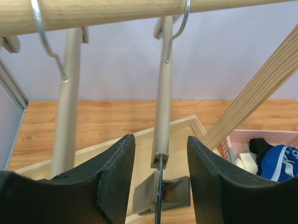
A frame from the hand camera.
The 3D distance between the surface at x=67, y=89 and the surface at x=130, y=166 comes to 0.087 metres.
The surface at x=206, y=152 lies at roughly 0.105 metres from the camera.
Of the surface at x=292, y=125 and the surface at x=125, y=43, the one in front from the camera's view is the surface at x=125, y=43.
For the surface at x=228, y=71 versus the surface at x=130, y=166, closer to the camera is the surface at x=130, y=166.
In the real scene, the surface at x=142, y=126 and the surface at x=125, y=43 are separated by 0.288 metres, point to point.
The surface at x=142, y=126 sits 0.720 metres from the camera.
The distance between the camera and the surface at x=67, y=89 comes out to 0.175 metres.
